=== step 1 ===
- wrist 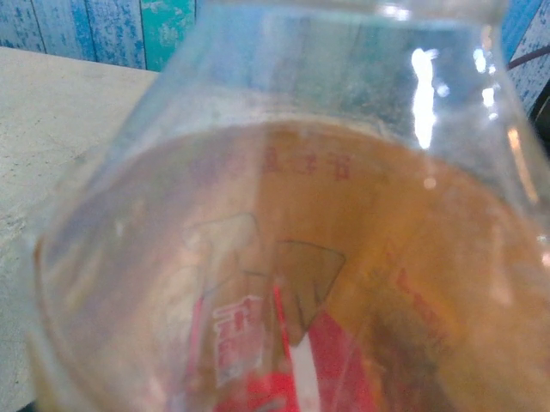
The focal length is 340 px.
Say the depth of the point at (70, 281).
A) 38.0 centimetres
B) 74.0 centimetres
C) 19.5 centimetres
C
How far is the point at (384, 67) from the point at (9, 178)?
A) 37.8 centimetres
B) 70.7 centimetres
A
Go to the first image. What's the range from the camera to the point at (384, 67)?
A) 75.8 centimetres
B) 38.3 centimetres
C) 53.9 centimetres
B
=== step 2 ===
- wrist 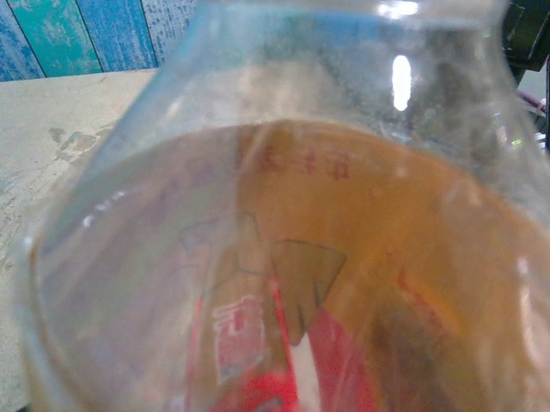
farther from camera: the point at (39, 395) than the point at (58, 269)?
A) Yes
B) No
B
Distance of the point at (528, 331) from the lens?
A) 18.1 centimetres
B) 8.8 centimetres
A
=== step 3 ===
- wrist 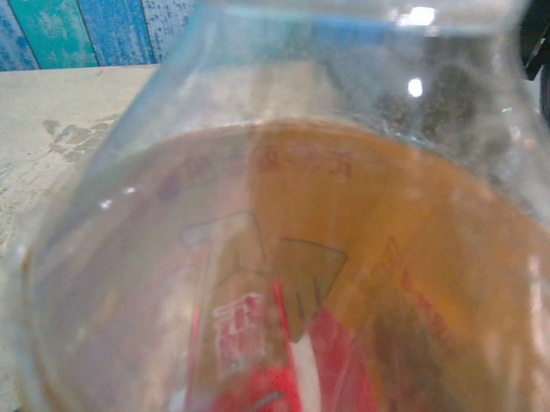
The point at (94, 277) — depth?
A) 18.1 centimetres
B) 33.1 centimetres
A
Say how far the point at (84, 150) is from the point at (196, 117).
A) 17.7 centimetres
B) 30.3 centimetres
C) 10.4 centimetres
C
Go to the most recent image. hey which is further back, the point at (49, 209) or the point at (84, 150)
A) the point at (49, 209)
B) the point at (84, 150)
B
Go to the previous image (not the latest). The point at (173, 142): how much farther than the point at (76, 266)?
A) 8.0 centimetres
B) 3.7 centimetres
A
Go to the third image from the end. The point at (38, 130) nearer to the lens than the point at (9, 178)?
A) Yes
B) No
B
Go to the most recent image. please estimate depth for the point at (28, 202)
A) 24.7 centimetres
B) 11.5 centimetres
A
